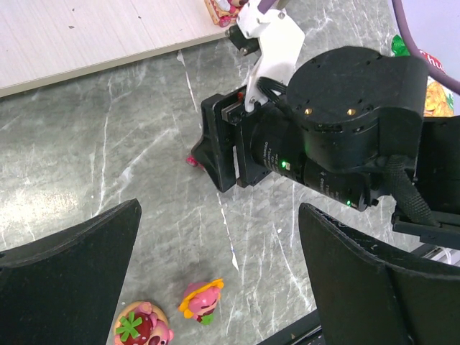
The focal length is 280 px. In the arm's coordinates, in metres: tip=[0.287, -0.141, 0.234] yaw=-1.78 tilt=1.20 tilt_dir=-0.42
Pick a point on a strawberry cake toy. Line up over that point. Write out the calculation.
Strawberry cake toy: at (141, 325)
Spot straight below the gripper: (140, 230)
Error right in the picture ≈ 0.000 m
Error up in the picture ≈ -0.094 m
Picture right, in the arm's axes = (cos(yaw), sin(yaw)) = (cos(-1.78), sin(-1.78)) = (-0.208, -0.978)
Picture up, in the arm's axes = (-sin(yaw), cos(yaw)) = (0.978, -0.208)
Move = error right × picture right + error up × picture up = 0.000 × (-0.208, -0.978) + (-0.094) × (0.978, -0.208) = (-0.092, 0.020) m
Goal = tip + move = (0.287, -0.141) + (-0.092, 0.020) = (0.195, -0.121) m
Length of the move = √((-0.092)² + 0.020²) = 0.094 m
Lined up before the move (within 0.02 m)? 0.094 ≥ 0.02, so no
